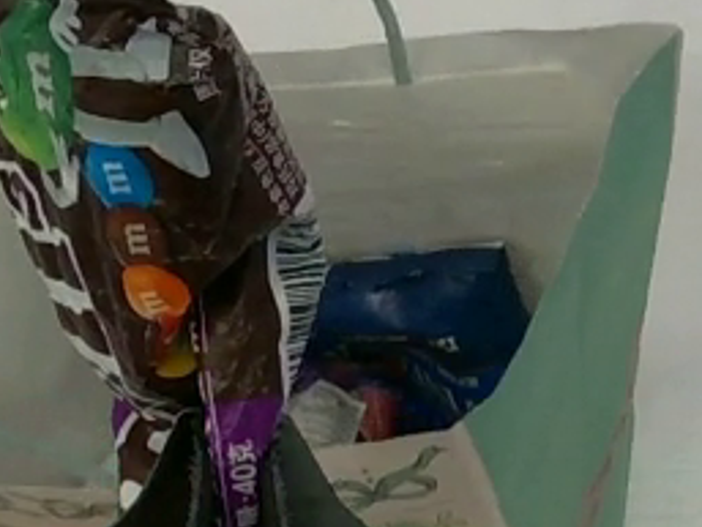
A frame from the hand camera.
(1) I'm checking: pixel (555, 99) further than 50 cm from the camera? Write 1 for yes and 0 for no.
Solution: 0
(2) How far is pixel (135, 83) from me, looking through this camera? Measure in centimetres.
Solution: 10.3 cm
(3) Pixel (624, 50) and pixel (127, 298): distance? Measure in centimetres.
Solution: 16.8 cm
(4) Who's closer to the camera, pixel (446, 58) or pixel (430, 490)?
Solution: Pixel (430, 490)
